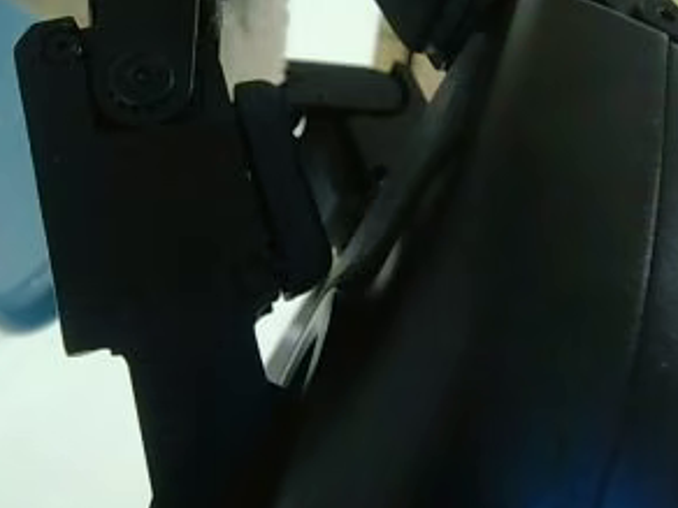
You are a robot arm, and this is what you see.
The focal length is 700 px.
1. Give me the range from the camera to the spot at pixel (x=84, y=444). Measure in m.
0.35 m
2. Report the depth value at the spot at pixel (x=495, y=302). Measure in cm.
6 cm
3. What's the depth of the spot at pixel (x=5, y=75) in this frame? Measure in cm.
20 cm
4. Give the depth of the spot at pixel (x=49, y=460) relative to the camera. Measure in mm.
327 mm
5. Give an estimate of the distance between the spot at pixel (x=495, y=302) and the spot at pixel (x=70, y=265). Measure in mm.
41 mm
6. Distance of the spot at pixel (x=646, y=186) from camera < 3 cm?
No
